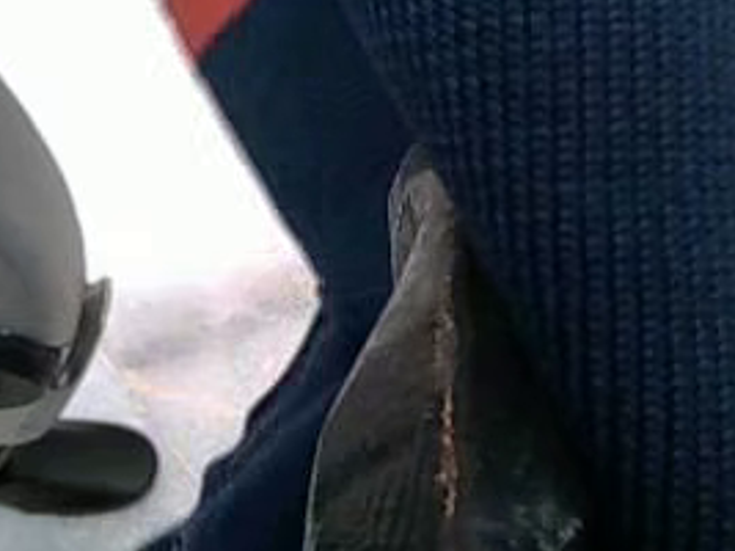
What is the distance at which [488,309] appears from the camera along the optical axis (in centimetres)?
6.3

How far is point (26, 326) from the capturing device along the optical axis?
478 millimetres

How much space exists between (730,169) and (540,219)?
1.0 centimetres

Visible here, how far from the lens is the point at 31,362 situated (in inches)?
19.39

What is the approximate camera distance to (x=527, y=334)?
60 millimetres

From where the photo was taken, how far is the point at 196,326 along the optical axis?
89.6 centimetres

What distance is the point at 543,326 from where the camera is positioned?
0.192 feet

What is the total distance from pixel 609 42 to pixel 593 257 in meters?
0.011

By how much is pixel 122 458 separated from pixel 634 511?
807mm

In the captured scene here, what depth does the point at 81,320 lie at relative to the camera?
52.4cm

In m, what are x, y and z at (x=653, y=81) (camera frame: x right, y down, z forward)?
(0.015, -0.010, 0.055)

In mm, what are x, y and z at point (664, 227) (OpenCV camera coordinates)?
(15, -2, 55)

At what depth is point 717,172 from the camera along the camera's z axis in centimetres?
5.6

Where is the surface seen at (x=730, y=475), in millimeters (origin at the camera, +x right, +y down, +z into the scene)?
(18, 10, 55)

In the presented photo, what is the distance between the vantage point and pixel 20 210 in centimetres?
42.4

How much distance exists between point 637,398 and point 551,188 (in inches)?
0.45
